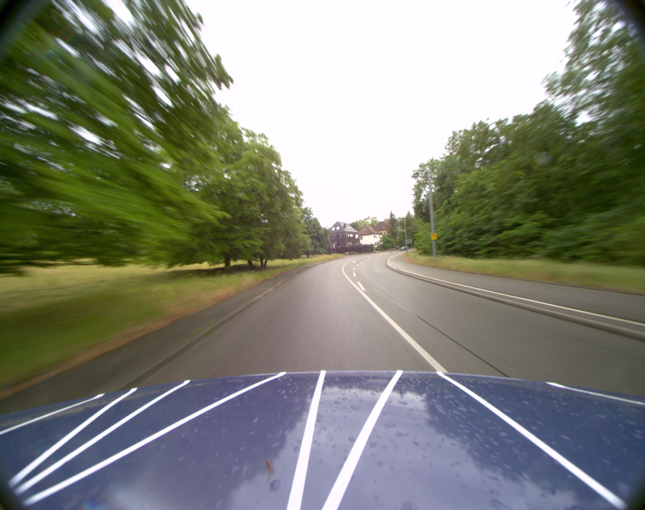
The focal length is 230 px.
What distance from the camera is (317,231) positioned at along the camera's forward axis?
54.8 metres

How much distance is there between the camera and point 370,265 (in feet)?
91.2

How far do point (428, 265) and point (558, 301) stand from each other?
45.3ft

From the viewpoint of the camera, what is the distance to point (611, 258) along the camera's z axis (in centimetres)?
964

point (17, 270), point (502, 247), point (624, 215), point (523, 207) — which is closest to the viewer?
point (17, 270)

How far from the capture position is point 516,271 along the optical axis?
10.7 metres

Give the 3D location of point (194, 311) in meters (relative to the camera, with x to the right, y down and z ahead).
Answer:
(-3.69, 1.55, 6.48)

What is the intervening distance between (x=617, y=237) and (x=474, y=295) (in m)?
7.98

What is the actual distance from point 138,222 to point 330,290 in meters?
7.94

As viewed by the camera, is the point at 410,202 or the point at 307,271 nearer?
the point at 307,271

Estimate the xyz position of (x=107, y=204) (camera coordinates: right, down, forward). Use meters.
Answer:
(-3.19, -0.78, 3.34)

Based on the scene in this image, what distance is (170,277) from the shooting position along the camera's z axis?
17.5 m

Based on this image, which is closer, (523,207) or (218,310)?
(218,310)

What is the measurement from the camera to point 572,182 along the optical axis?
49.9 feet

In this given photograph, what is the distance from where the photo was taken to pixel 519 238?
14269mm

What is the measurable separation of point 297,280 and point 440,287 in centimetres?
821

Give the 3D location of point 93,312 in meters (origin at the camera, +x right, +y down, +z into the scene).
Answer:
(-6.49, 1.55, 6.39)

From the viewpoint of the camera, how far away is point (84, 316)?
6173 mm

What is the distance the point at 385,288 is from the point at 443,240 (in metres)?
14.3

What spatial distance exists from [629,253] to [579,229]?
3.82 m

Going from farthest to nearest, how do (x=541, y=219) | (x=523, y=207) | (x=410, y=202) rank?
(x=410, y=202) > (x=523, y=207) > (x=541, y=219)

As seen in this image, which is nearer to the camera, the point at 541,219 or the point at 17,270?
the point at 17,270

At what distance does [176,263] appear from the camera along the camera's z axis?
45.4ft
